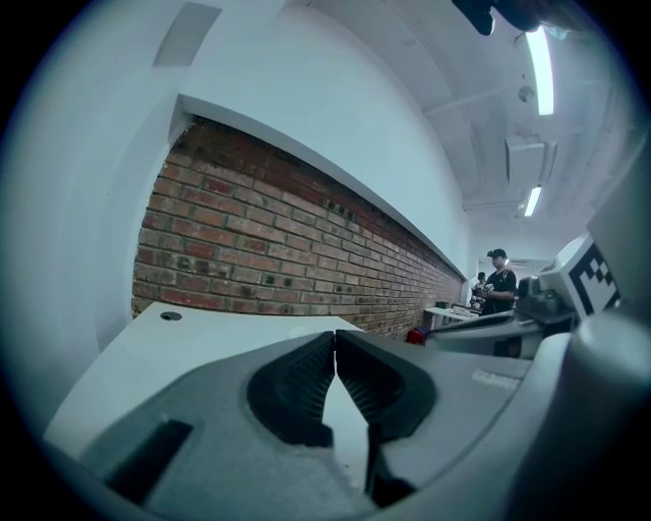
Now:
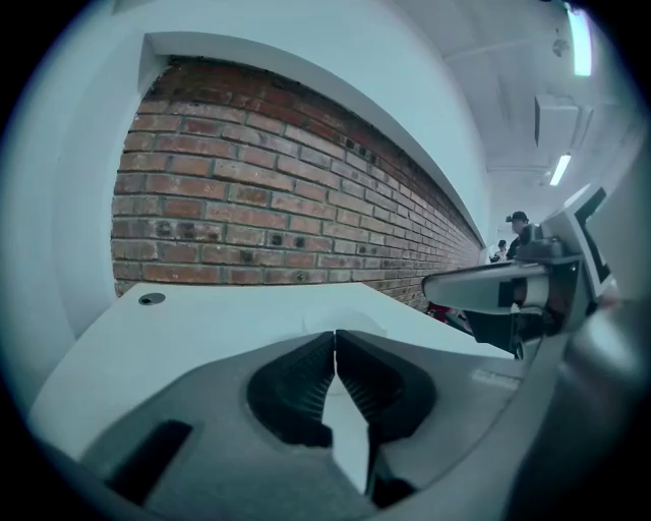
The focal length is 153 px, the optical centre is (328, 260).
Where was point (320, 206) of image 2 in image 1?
[305, 254]
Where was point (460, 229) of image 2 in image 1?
[436, 266]
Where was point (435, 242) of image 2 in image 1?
[409, 280]
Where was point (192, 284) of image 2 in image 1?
[201, 308]
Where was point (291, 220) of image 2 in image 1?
[282, 265]
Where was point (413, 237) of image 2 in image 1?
[386, 277]
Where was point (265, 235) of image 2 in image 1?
[262, 276]
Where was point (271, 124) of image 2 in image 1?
[271, 190]
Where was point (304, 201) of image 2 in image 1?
[293, 251]
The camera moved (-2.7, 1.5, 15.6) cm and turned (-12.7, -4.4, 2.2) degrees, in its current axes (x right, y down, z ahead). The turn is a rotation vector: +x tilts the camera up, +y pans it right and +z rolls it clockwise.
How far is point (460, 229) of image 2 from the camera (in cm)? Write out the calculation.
Match in image 1: (436, 266)
Lens distortion: too large to triangulate
Depth ≈ 147.4 cm
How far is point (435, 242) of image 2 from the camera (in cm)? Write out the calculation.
Match in image 1: (409, 280)
Lens distortion: too large to triangulate
Depth ≈ 109.1 cm
